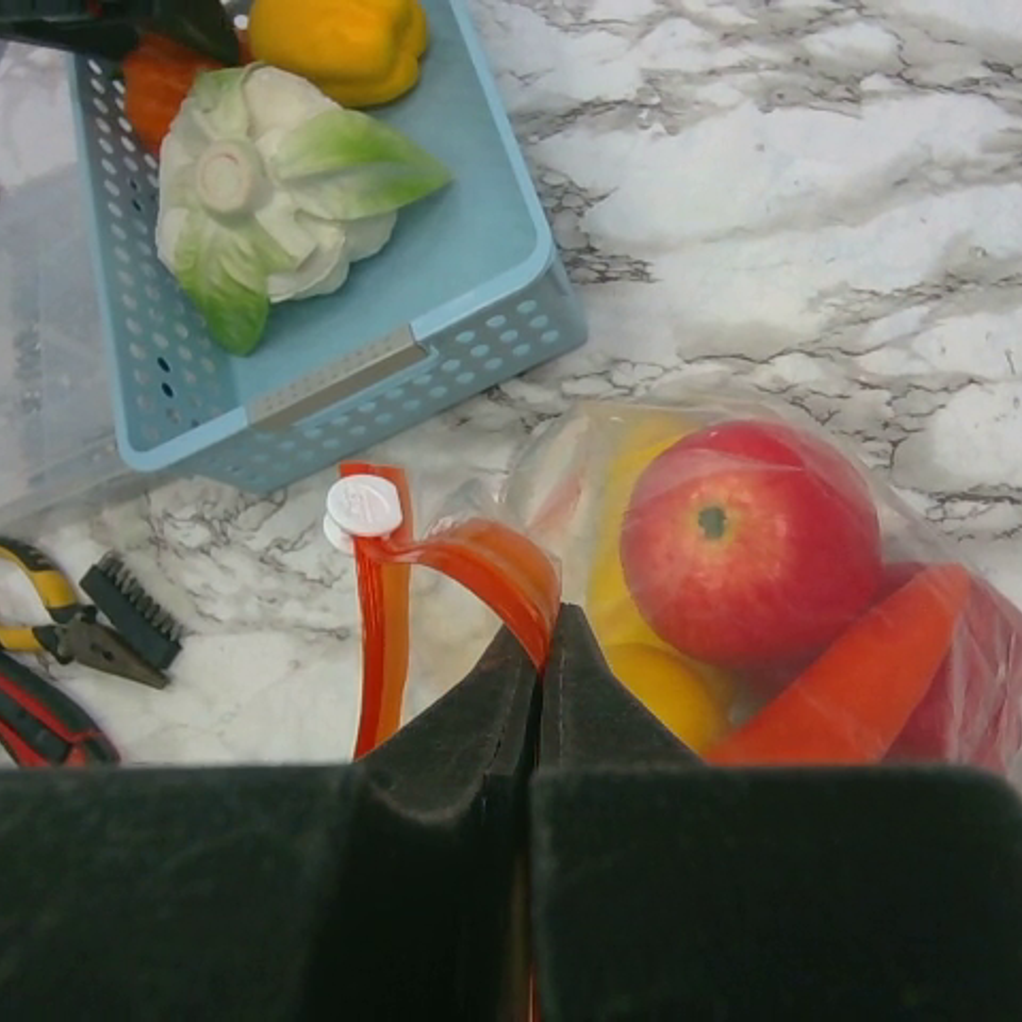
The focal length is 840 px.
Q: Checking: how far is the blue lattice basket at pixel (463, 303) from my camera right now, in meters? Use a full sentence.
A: The range from the camera to the blue lattice basket at pixel (463, 303) is 0.326 meters.
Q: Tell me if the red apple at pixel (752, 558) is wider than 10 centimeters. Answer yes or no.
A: no
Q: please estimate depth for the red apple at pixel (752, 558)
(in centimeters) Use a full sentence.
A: Seen from the camera, the red apple at pixel (752, 558) lies at a depth of 24.8 centimeters.
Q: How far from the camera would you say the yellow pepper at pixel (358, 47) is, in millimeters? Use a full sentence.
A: The yellow pepper at pixel (358, 47) is at a depth of 423 millimeters.
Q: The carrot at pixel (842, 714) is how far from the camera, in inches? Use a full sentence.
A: The carrot at pixel (842, 714) has a depth from the camera of 9.2 inches.
